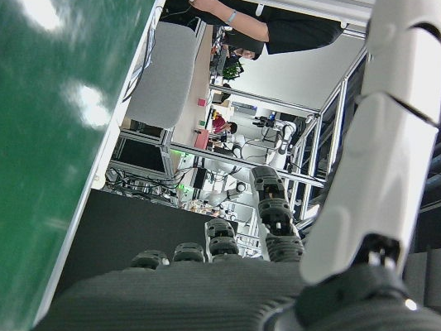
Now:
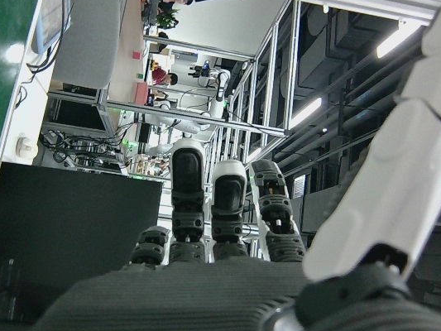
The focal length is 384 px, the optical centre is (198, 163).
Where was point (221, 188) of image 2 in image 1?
moved
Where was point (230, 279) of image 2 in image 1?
on the gripper
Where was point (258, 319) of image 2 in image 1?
on the gripper
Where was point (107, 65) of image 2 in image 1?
[177, 106]
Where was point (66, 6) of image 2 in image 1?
[149, 45]
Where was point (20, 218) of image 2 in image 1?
[86, 244]
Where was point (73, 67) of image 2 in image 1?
[144, 106]
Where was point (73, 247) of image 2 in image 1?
hidden
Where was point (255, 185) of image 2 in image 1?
moved
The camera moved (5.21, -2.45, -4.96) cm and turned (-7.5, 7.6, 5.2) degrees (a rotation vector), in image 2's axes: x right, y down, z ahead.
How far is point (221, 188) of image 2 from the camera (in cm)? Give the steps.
Same point in image 1: it moved, so can't triangulate
Depth ~ 22.2 cm
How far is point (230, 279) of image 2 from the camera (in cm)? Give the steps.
Same point in image 1: it moves with the camera, so can't triangulate
Depth ~ 10.0 cm
